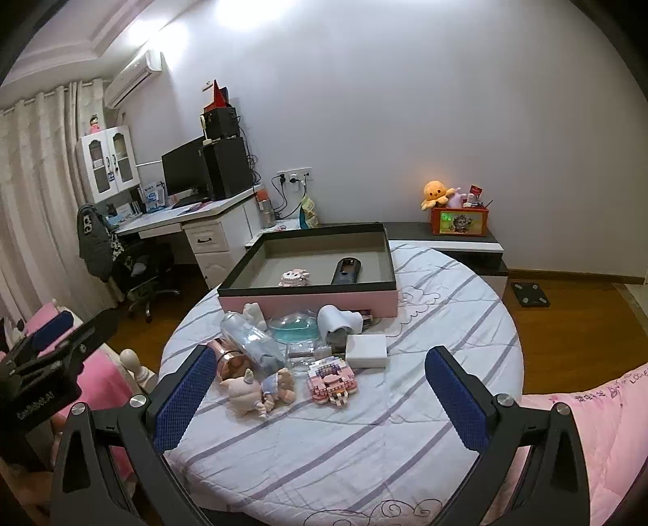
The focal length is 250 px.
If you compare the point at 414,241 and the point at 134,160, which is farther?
the point at 134,160

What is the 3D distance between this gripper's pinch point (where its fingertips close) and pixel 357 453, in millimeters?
147

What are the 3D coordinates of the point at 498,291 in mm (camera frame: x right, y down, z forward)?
(999, 80, 1127)

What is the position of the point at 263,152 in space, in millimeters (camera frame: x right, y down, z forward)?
(-372, -841, 1507)

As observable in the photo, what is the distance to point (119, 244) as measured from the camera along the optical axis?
1499 mm

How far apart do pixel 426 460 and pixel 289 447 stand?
13.3 centimetres

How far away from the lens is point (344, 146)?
4.454 feet

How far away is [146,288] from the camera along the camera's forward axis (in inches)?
69.88

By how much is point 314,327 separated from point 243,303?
0.413 ft

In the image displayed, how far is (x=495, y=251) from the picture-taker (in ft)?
3.404

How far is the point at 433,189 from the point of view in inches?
47.11

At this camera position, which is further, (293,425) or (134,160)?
(134,160)

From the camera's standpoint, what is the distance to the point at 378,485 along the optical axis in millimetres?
157

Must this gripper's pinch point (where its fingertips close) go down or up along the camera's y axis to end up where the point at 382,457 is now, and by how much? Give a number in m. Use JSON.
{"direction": "down", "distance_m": 0.130}

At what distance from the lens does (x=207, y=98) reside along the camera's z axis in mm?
1129

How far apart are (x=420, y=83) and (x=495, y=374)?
1492 mm

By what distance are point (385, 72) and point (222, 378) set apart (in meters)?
1.581

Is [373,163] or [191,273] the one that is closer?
[373,163]

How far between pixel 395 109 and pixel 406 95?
118 mm

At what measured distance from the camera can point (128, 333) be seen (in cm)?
156.4

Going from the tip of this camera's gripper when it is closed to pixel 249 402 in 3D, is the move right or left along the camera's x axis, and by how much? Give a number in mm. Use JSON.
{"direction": "left", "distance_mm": 76}

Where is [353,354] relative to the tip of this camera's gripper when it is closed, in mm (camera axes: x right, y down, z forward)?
(40, 53, 153)

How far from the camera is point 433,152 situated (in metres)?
1.214

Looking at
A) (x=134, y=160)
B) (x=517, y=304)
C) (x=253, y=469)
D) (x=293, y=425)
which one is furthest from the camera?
(x=134, y=160)

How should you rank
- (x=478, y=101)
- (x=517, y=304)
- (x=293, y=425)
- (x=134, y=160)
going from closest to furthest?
(x=293, y=425) → (x=478, y=101) → (x=517, y=304) → (x=134, y=160)

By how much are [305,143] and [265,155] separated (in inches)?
11.90

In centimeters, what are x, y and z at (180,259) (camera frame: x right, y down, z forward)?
(-142.8, -18.6, 229.2)
